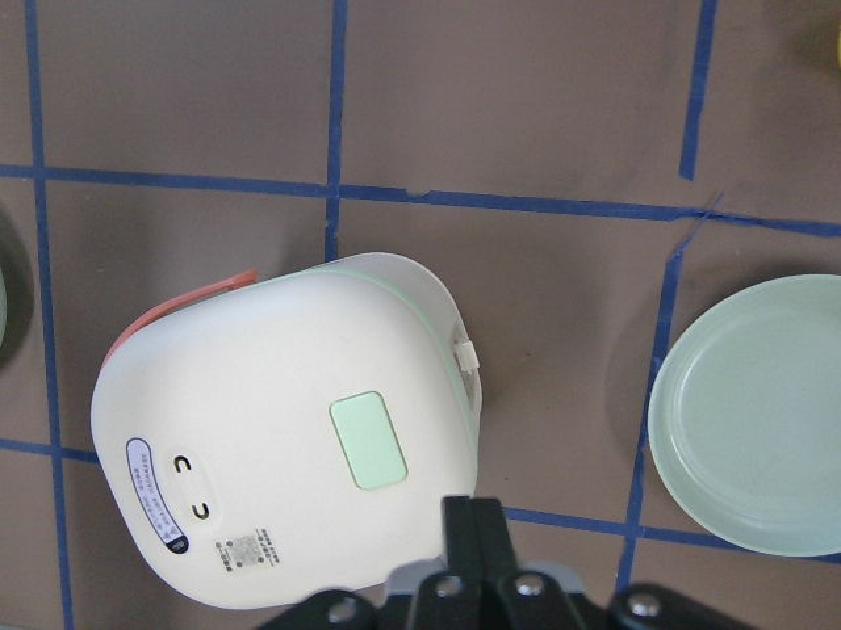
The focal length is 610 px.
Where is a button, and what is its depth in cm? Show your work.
Pixel: (360, 416)
Edges: (353, 397), (383, 486)
Size in pixels = √((383 - 353)² + (486 - 397)²) = 94 px
Physical size ≈ 4.4 cm
Distance from the camera = focal length × physical size / size in pixels = 610 × 4.4 / 94 = 28.6 cm
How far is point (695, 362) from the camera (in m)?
0.417
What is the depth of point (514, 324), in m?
0.445
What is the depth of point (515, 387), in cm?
45.4
